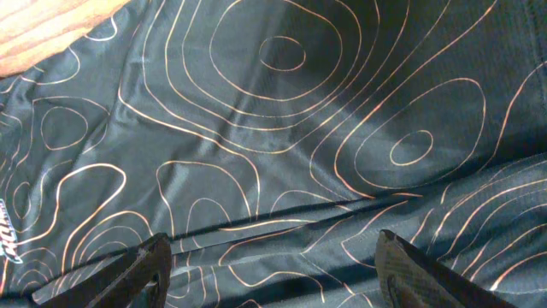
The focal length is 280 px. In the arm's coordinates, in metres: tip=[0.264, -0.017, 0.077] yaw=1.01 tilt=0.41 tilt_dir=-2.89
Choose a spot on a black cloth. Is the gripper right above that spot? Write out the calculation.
Black cloth: pixel (267, 128)
Going straight down, the gripper lands at: (313, 187)
Gap right in the picture ≈ -0.031 m
Gap up in the picture ≈ 0.037 m
Picture right, in the arm's axes = (cos(yaw), sin(yaw)) = (cos(1.01), sin(1.01)) = (0.532, 0.847)
Picture up, in the arm's axes = (-sin(yaw), cos(yaw)) = (-0.847, 0.532)
Move = gap right × picture right + gap up × picture up = -0.031 × (0.532, 0.847) + 0.037 × (-0.847, 0.532) = (-0.048, -0.007) m
Goal = tip + move = (0.264, -0.017) + (-0.048, -0.007) = (0.216, -0.024) m
Distance to move = √((-0.048)² + (-0.007)²) = 0.049 m
Lined up (within 0.02 m)? 0.049 ≥ 0.02, so no
